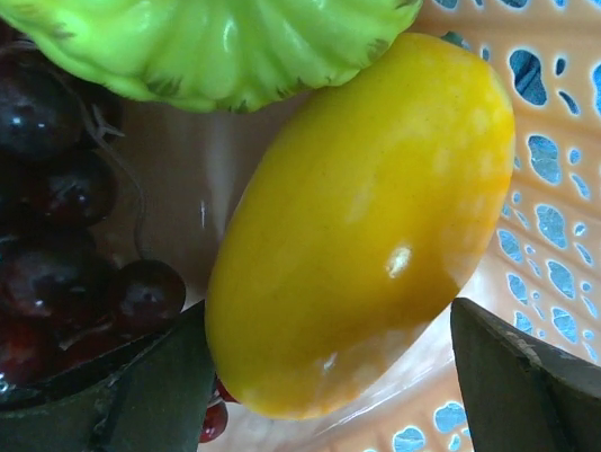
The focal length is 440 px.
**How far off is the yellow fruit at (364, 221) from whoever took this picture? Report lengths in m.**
0.089 metres

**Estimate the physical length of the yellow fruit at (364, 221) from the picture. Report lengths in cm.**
9.6 centimetres

